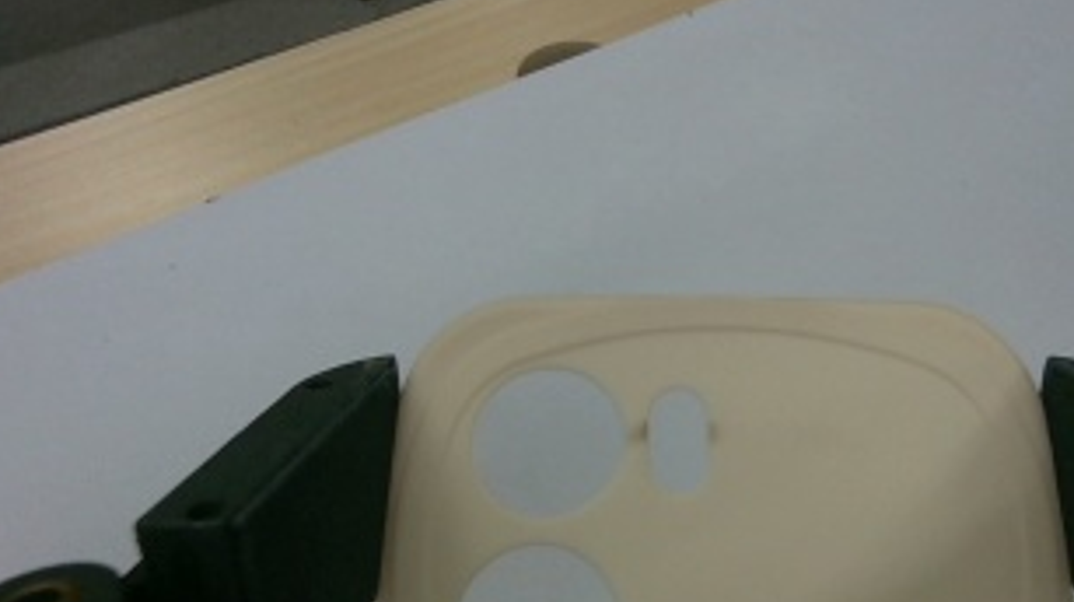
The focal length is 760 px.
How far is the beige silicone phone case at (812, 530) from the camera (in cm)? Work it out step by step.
Actual span ≈ 7.6 cm
Opposite edges: (390, 530), (1058, 530)
Span in pixels = 1058 - 390 = 668 px
Distance from the camera = focal length · actual span / span in pixels = 760 · 7.6 / 668 = 8.6 cm
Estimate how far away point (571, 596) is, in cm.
18.0
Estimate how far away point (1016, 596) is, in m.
0.083
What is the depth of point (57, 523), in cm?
18.3
